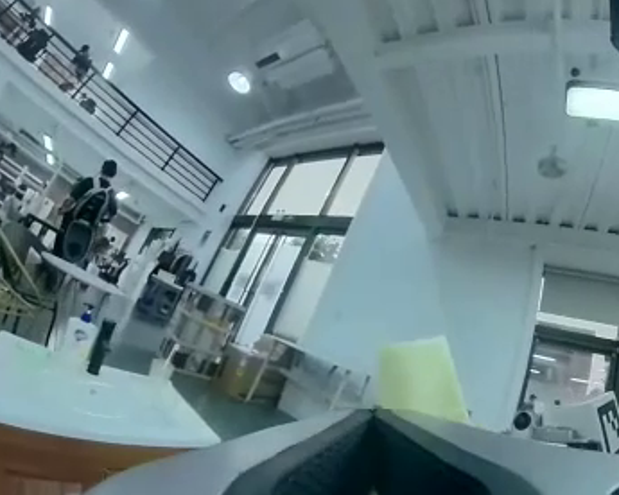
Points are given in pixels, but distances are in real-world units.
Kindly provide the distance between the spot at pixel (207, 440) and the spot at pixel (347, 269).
About 2.80 metres.
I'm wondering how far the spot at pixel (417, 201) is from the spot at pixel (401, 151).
My estimate is 0.61 metres.
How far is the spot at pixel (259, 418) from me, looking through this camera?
Somewhere near 2.22 metres.
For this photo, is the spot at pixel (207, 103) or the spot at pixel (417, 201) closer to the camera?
The spot at pixel (417, 201), it seems.
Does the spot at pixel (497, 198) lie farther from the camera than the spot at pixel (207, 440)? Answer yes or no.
Yes
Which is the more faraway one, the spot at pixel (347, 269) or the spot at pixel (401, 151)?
The spot at pixel (347, 269) is the farther one.
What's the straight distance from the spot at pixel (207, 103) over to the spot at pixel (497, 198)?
Looks like 6.25 metres.
